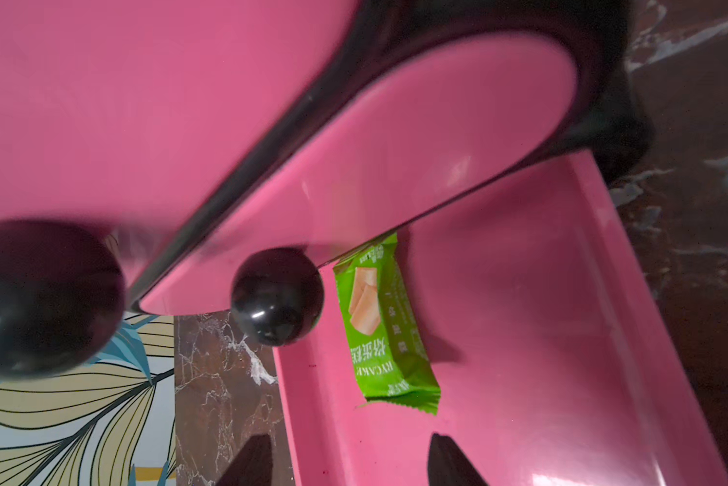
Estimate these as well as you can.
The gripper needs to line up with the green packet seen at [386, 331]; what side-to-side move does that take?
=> right: 0.017 m
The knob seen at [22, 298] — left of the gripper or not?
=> yes
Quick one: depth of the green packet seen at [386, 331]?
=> approx. 0.151 m
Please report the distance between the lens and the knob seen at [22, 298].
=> approx. 0.058 m
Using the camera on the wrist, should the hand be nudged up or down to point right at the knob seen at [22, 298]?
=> up
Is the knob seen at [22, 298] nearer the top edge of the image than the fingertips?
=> yes
